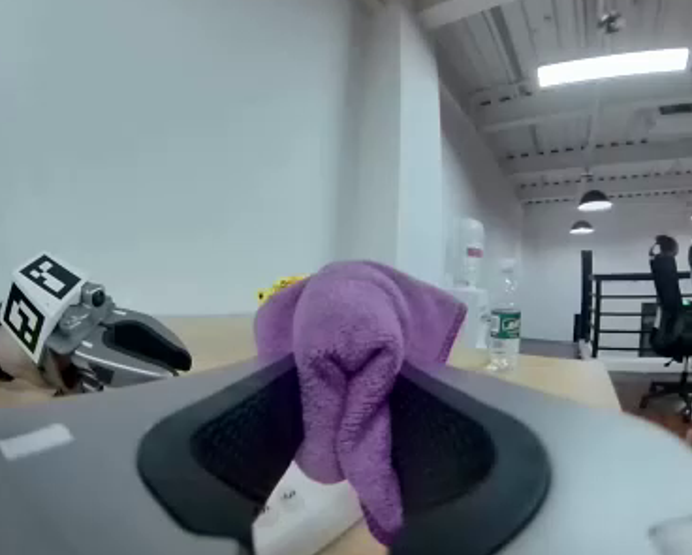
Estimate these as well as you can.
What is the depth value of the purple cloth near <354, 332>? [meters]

0.086

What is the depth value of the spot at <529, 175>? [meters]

4.122

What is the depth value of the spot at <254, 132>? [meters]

0.945

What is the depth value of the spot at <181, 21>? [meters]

0.637

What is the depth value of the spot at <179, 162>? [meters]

0.765

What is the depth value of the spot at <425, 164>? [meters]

1.458

